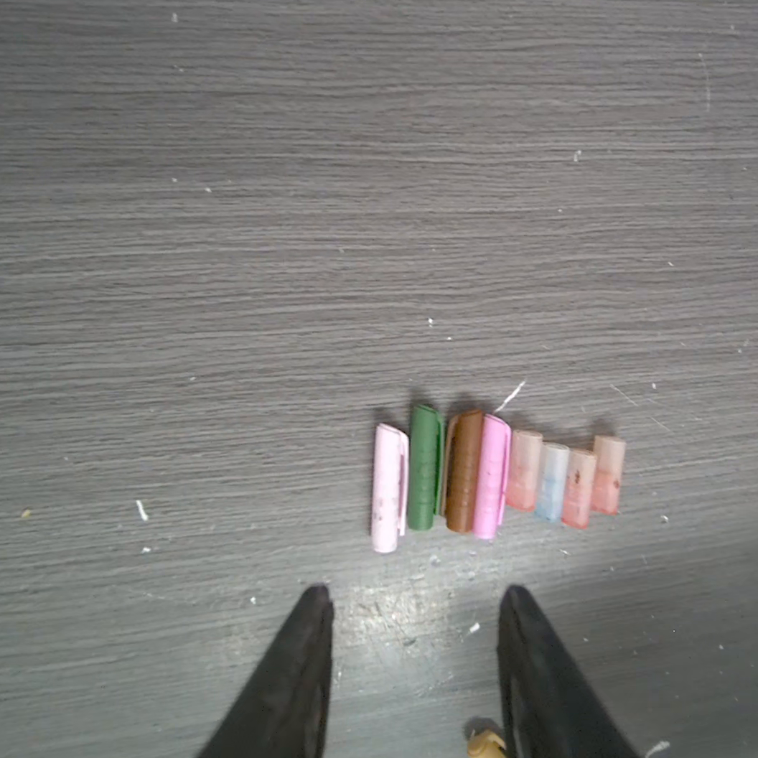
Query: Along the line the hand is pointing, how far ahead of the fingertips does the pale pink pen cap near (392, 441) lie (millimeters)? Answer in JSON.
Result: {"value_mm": 128}
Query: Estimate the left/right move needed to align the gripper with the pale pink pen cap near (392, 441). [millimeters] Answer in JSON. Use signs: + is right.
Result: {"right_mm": -7}
